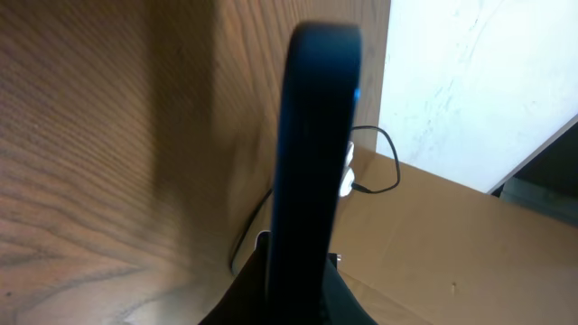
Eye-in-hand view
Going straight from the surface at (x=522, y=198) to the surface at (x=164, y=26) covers 107 centimeters.
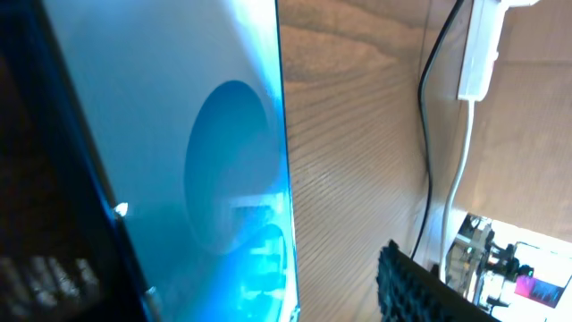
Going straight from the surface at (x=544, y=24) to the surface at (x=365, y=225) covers 71 centimeters.
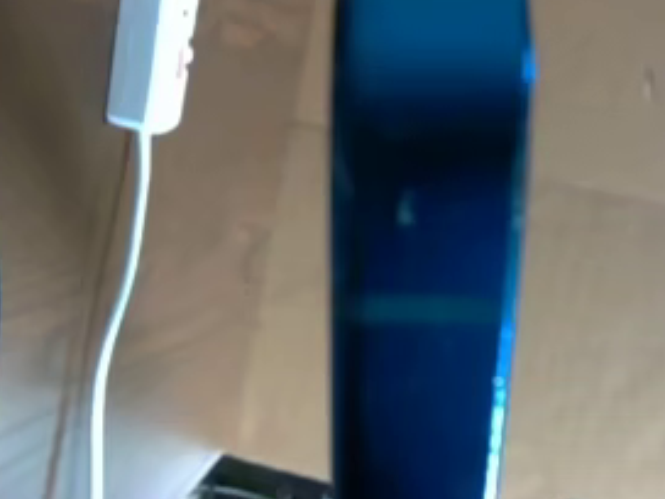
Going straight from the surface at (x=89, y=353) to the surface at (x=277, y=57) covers 38 centimeters.
